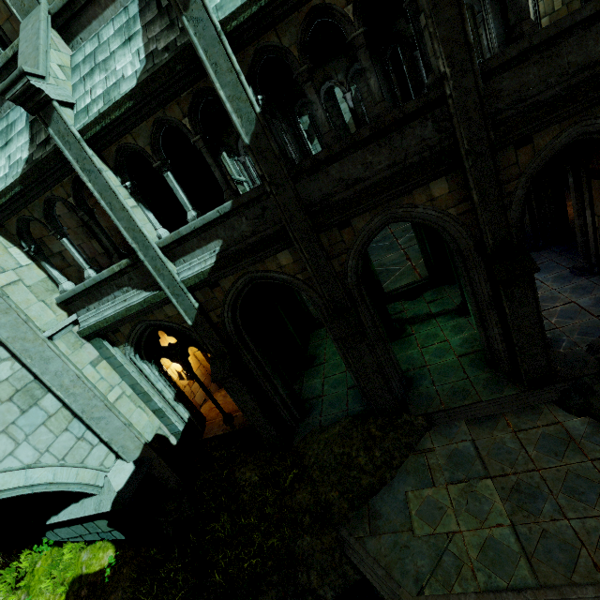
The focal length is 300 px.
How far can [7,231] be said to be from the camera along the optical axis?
23.3 ft

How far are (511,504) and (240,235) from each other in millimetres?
6927

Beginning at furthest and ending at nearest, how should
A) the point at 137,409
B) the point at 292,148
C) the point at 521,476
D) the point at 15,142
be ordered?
1. the point at 292,148
2. the point at 137,409
3. the point at 15,142
4. the point at 521,476

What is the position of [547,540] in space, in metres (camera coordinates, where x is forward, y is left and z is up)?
(4.53, -3.73, -3.63)

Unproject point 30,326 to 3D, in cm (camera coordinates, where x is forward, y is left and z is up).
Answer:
(639, 574, -57)

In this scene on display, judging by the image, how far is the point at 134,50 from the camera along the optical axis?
5285 millimetres

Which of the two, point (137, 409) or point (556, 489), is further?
point (137, 409)

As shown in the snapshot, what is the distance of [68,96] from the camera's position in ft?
18.4

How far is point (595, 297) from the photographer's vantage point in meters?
7.64

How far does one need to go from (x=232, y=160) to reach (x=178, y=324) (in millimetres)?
17792

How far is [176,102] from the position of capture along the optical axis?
541 centimetres

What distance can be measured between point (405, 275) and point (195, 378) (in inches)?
377

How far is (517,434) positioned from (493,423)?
470mm

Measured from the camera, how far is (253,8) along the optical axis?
4.51 m

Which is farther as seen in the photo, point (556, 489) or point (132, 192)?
point (132, 192)

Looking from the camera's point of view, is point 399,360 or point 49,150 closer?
point 49,150

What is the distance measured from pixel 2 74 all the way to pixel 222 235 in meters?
6.01

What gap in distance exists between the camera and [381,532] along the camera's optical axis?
18.4 ft

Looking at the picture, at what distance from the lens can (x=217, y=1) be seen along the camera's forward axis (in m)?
4.68

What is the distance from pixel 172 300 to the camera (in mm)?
6840

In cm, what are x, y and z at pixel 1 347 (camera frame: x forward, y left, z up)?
(640, 637, -101)

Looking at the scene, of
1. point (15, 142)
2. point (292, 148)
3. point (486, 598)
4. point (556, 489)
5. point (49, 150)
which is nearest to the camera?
point (486, 598)

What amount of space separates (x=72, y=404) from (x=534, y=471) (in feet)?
31.4
